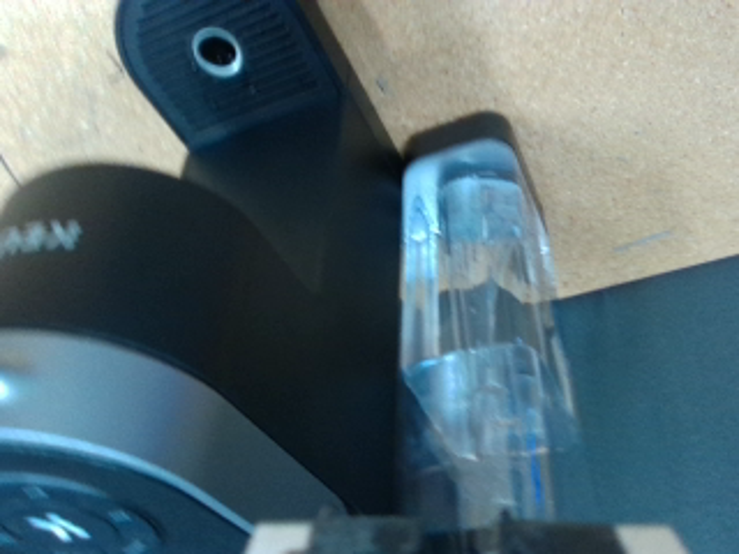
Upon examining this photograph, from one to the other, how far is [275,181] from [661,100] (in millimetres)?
255

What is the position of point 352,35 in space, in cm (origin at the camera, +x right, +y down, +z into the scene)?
(-1.8, -14.7, 43.5)

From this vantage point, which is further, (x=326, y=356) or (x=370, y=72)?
(x=370, y=72)

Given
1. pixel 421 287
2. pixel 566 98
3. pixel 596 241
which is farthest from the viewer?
pixel 596 241

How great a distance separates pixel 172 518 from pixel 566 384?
248 millimetres

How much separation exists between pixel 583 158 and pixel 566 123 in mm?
33

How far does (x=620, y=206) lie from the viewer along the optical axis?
1.740ft

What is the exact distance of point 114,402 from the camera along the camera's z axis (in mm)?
206

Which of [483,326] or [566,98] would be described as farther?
[566,98]

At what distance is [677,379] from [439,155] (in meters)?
0.25

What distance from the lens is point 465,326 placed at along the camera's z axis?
1.275ft

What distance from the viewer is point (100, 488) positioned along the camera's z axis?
0.693 ft

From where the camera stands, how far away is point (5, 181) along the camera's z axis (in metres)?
0.54

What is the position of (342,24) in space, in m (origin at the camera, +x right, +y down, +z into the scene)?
(-0.023, -0.153, 0.430)

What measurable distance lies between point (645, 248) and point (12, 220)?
18.12 inches

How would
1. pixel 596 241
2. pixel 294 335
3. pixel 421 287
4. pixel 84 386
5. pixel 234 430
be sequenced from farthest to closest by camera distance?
pixel 596 241
pixel 421 287
pixel 294 335
pixel 234 430
pixel 84 386

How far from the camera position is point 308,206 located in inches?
14.77

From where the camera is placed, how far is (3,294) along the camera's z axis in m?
0.22

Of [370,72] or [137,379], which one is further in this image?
[370,72]

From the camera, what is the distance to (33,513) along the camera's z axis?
22.7 centimetres

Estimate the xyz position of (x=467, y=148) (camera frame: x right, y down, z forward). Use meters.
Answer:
(0.056, -0.082, 0.458)

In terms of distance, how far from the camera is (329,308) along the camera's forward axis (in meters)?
0.33

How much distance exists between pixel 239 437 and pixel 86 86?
0.33m
